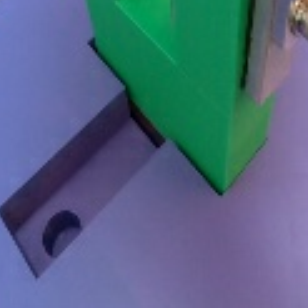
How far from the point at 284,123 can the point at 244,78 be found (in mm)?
61

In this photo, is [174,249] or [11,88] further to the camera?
[11,88]

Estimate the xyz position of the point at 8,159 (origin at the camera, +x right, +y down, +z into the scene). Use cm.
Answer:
(-6.9, 0.1, 19.8)

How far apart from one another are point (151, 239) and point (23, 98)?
0.300 feet

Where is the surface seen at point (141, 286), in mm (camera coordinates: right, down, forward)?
(-5, 41, 166)

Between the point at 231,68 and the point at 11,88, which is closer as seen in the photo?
the point at 231,68

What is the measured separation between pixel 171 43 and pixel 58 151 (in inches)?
2.76

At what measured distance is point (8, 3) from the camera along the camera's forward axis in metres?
0.244

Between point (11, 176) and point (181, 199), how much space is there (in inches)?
3.18

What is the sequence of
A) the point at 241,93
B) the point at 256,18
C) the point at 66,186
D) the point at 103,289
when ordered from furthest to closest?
the point at 66,186, the point at 103,289, the point at 241,93, the point at 256,18

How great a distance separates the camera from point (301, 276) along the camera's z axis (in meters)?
0.159

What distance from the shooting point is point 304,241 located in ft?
0.539

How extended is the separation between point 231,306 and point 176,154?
60 mm

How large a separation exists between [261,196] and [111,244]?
68mm

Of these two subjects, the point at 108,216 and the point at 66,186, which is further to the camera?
the point at 66,186

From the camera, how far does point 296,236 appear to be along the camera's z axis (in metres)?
0.166

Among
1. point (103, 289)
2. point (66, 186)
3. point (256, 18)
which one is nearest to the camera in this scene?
point (256, 18)

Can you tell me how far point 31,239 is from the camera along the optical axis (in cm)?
20.2

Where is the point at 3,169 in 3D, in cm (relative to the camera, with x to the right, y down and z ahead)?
(-7.0, 0.5, 19.6)

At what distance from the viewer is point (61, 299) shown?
16.7 centimetres

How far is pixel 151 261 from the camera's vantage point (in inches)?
6.67

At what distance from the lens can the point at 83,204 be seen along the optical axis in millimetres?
209

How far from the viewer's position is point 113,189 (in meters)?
0.211
